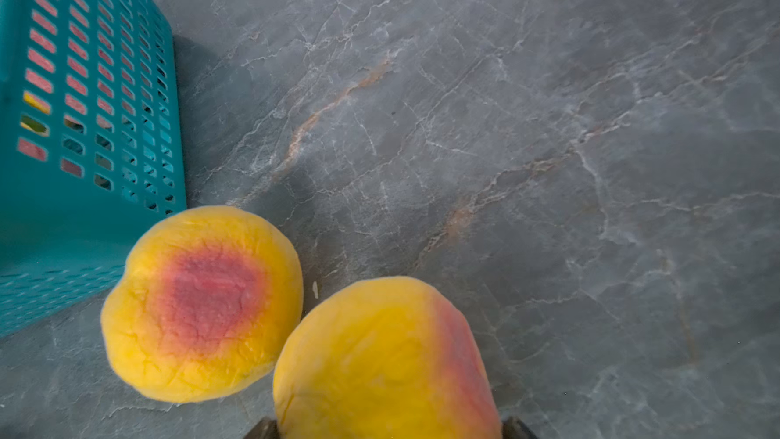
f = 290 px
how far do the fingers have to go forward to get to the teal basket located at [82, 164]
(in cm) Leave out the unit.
6.9

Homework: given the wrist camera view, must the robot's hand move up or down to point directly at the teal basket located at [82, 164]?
up

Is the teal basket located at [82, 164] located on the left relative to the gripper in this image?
yep

